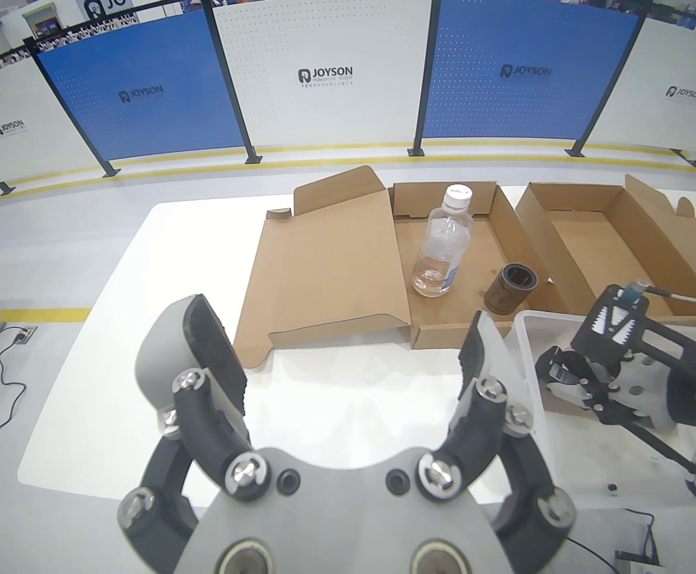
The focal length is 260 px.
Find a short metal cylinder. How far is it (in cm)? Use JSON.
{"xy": [515, 280], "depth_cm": 38.6}
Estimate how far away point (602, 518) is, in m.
0.26
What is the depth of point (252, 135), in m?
2.24
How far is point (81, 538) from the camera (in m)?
0.29
